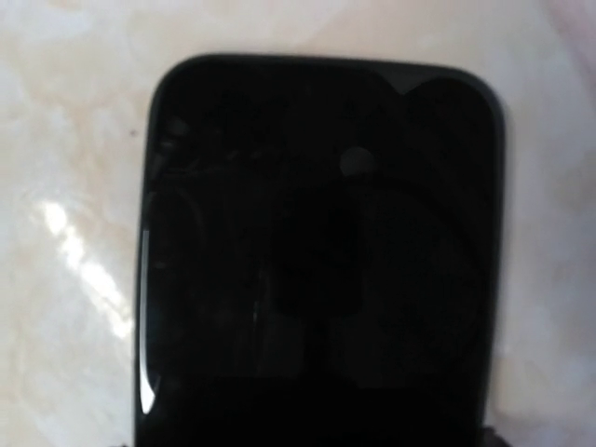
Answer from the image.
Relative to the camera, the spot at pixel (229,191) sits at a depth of 9.0 centimeters.
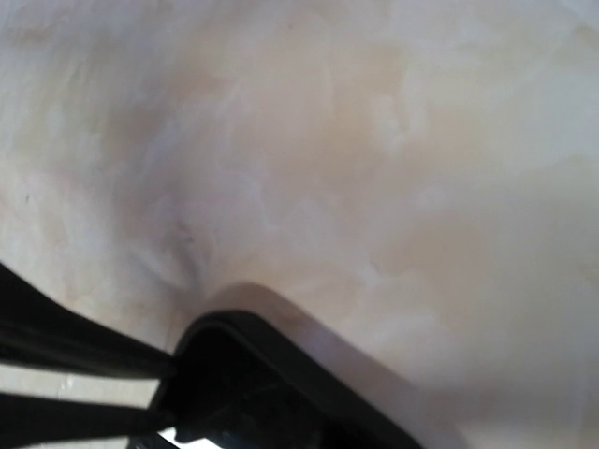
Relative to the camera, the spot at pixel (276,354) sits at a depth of 11.0 centimeters.
